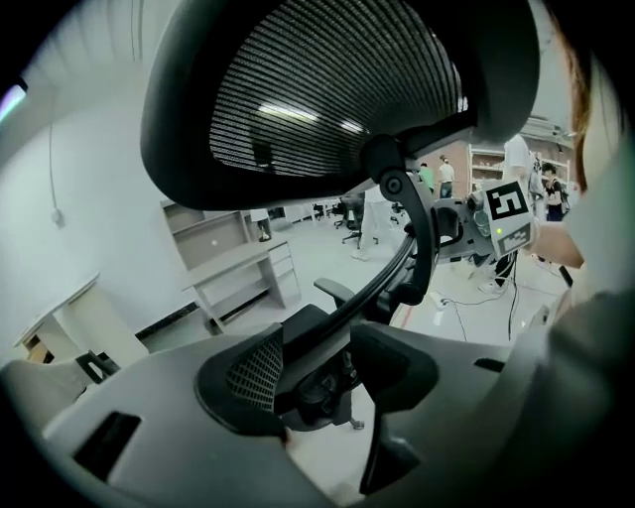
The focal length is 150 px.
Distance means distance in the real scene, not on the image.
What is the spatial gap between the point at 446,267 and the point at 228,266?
2.46 m

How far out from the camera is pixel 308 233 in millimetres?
3711

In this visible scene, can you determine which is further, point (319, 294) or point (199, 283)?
point (319, 294)

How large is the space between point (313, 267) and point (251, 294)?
103.7 centimetres

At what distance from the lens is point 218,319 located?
112.6 cm

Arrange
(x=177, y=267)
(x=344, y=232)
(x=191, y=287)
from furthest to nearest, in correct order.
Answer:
(x=344, y=232)
(x=177, y=267)
(x=191, y=287)

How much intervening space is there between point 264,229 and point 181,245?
30.33 inches

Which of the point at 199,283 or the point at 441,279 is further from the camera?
the point at 441,279

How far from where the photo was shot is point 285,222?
4.86m

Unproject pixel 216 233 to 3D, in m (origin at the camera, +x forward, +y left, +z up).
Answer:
(1.238, 0.929, 0.171)

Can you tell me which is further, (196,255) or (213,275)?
(196,255)

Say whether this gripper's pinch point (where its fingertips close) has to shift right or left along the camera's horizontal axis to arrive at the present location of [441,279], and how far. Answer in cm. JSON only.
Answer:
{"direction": "right", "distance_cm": 146.1}

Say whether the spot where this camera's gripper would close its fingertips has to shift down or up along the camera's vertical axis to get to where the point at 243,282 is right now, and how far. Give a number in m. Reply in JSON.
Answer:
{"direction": "down", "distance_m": 0.258}

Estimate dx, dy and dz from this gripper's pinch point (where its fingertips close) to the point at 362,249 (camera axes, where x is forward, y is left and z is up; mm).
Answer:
(2384, -780, 95)

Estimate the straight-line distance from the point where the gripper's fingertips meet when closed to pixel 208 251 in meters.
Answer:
1.50

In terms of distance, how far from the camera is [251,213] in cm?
127.3

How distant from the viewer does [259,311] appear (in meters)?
1.53

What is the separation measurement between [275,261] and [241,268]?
31.7cm

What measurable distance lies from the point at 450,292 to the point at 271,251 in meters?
1.87

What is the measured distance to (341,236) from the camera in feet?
10.44

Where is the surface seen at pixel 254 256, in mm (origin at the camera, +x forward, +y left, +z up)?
(1128, 490, -36)

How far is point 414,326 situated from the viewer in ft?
3.46

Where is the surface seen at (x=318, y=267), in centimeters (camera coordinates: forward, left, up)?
(218.0, -3.5, -22.7)

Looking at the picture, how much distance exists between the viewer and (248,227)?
1379mm

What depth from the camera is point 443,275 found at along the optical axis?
4.945 ft

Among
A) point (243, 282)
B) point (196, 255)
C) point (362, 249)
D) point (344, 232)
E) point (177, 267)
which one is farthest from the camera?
point (344, 232)

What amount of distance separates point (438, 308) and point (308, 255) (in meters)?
1.99
